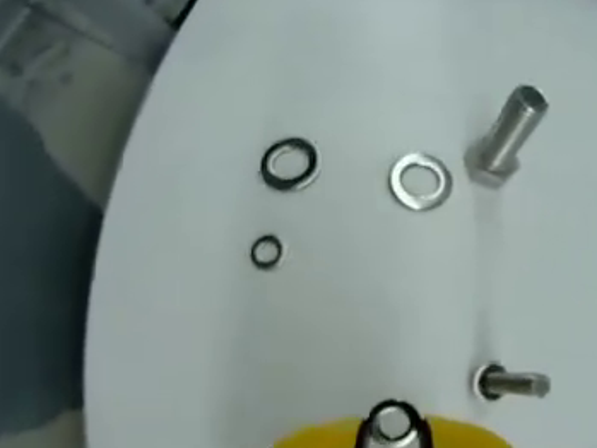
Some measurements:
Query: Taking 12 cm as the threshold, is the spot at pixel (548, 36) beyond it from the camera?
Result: Yes
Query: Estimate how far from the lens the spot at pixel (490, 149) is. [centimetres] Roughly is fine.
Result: 17 cm
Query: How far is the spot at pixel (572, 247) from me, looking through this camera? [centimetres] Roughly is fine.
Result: 17 cm
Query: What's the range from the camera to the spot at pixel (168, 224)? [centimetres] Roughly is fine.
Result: 21 cm
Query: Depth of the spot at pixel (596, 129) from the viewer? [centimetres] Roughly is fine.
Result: 19 cm
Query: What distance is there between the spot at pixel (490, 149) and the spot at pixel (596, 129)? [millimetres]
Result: 119 mm
